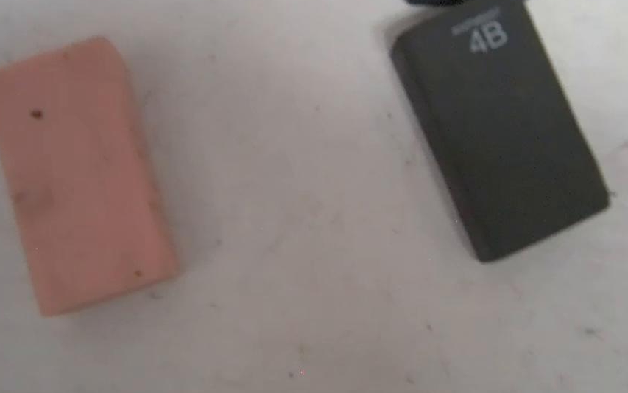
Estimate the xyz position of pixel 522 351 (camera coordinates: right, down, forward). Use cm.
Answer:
(4.1, 2.9, 9.5)

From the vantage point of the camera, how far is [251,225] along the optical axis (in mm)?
97

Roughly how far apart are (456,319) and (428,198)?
23 mm

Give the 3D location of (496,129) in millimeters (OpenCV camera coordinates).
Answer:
(33, -11, 93)

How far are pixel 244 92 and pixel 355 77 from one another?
2.2 centimetres

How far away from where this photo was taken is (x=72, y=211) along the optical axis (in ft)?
0.29

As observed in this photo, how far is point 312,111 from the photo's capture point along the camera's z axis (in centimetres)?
10.1

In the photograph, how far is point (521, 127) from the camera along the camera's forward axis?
93mm

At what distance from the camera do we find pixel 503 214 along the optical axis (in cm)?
9.1

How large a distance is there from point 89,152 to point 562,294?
0.306 ft

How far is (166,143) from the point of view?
0.328ft

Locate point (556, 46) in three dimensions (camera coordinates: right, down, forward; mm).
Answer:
(49, -28, 104)

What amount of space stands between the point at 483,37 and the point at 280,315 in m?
0.06

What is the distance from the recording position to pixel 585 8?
10.5cm

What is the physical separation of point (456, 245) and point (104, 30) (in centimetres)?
8.1

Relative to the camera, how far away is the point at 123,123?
0.301 ft

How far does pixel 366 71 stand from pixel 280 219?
3.2cm

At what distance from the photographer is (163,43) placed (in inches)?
4.04
